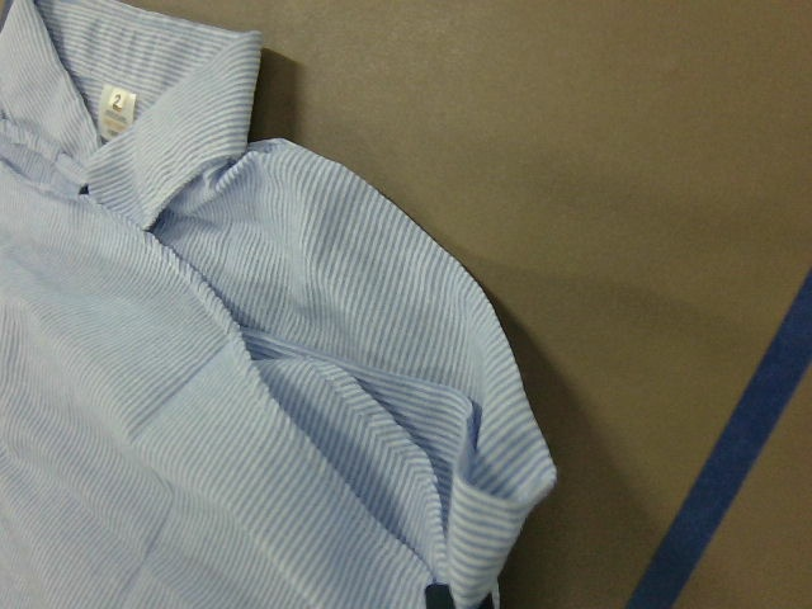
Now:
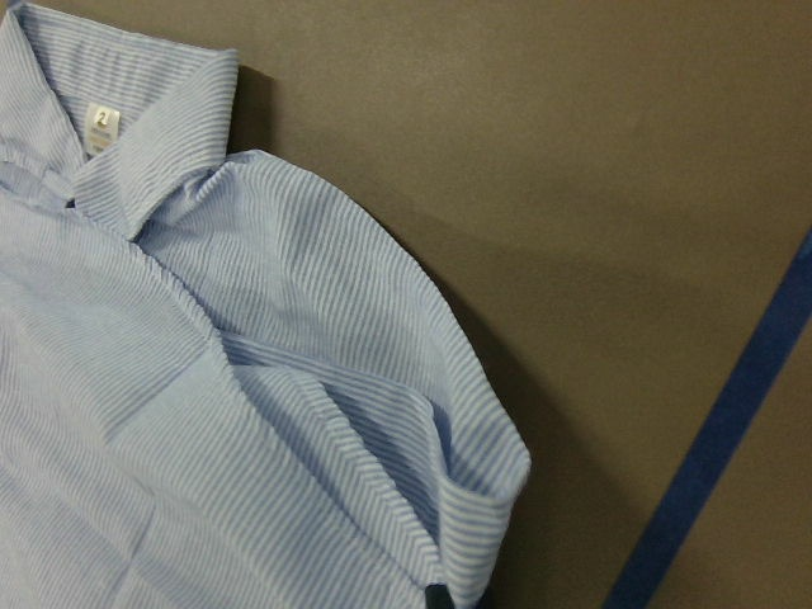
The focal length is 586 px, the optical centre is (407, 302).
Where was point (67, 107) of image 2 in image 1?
[82, 88]
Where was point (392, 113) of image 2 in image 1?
[420, 101]
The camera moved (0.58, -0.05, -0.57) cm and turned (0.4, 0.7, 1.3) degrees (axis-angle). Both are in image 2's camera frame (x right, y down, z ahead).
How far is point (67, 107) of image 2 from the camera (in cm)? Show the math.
Same point in image 1: (82, 88)
Lens distortion: small
Without the rotation = (82, 88) rotated by (-0.4, -0.7, -1.3) degrees = (69, 99)
Shift in y = 99 − 107 = -8 px, too small to triangulate
Depth by eye ≈ 27.2 cm
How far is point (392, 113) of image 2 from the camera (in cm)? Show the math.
Same point in image 1: (420, 101)
Lens distortion: small
Without the rotation = (420, 101) rotated by (-0.4, -0.7, -1.3) degrees = (408, 105)
Shift in x = 408 − 392 = 16 px
Pixels from centre = 408 − 407 = 1 px
Depth = (focal length × move right − pixels from centre × move ahead) / shift = (586 × 0.58 − 1 × (-0.57)) / 16 = (339.88 − (-0.57)) / 16 = 340.45 / 16 = 21.3 cm
